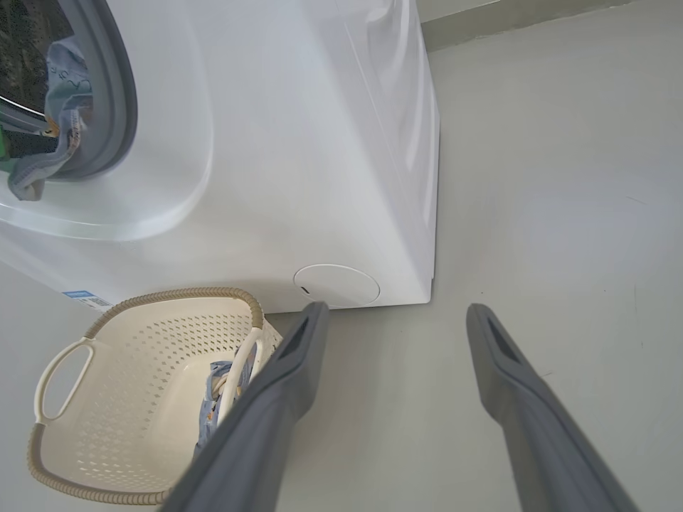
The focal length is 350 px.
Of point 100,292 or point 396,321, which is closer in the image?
point 396,321

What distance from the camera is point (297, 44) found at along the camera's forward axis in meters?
0.208

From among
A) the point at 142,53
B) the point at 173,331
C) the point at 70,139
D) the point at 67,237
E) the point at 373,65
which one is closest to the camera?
the point at 142,53

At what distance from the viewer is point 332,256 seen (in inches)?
15.37

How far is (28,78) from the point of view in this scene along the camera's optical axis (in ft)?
1.403

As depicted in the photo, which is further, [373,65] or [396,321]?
[396,321]

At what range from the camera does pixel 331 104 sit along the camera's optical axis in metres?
0.235

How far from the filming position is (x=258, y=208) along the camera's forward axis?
1.123 feet

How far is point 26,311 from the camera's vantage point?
872mm

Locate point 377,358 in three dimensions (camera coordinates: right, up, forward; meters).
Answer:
(0.048, -0.132, 0.449)

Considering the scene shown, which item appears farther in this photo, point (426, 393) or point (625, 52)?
point (625, 52)

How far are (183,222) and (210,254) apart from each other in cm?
5.9

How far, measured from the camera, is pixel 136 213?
1.368 feet

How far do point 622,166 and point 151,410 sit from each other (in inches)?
31.17

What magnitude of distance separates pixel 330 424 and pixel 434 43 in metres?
0.851

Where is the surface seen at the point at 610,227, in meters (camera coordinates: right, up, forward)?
(0.353, 0.037, 0.411)

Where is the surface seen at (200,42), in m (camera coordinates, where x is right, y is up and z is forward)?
(-0.084, 0.130, 0.219)

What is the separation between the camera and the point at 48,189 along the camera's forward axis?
0.412 meters

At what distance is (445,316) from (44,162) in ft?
1.461

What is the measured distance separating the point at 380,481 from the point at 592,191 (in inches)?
18.40

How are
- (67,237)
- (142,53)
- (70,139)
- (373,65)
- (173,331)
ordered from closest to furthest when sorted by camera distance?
(142,53) → (373,65) → (70,139) → (67,237) → (173,331)

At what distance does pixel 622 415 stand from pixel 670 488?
0.065 meters

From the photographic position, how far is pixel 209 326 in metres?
0.523
